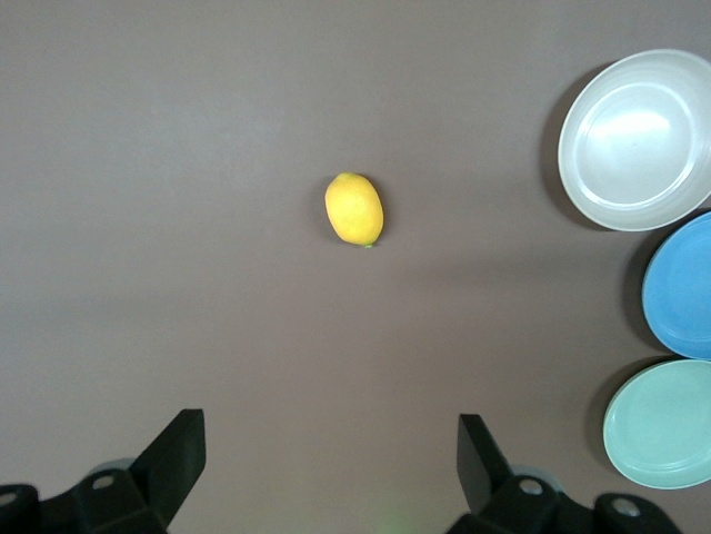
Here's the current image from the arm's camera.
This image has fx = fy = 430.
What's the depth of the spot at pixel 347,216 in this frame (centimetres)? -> The spot at pixel 347,216 sits 48 centimetres from the camera.
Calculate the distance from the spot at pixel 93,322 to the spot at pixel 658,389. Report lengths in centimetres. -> The segment joining the spot at pixel 93,322 and the spot at pixel 658,389 has a length of 77 centimetres.
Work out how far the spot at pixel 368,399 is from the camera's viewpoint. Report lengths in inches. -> The distance from the camera to the spot at pixel 368,399 is 24 inches.
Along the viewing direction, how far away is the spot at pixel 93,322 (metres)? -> Seen from the camera, the spot at pixel 93,322 lies at a depth of 0.58 metres.
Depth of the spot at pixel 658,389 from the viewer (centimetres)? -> The spot at pixel 658,389 is at a depth of 58 centimetres.
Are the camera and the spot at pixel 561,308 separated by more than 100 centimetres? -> No.
